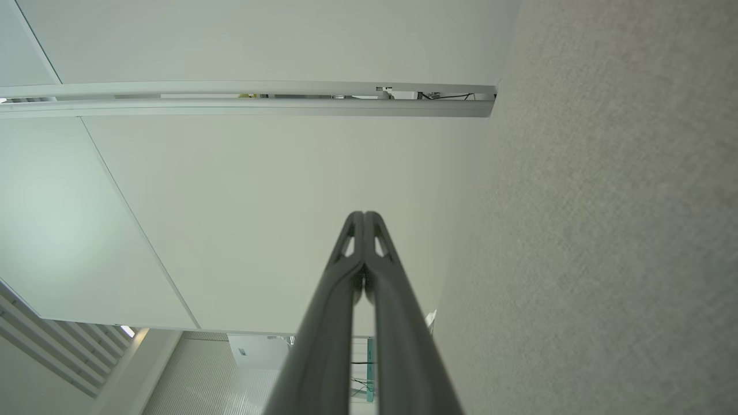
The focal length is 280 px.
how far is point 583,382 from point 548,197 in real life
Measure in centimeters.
The distance is about 12.4 centimeters.
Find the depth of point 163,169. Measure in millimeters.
Its depth is about 765 millimeters.
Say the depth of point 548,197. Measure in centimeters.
That's 21.0 centimeters.
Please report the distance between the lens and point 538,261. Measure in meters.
0.220 meters, roughly.
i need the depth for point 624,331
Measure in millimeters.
Maybe 144 millimeters.
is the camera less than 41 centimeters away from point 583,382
Yes.
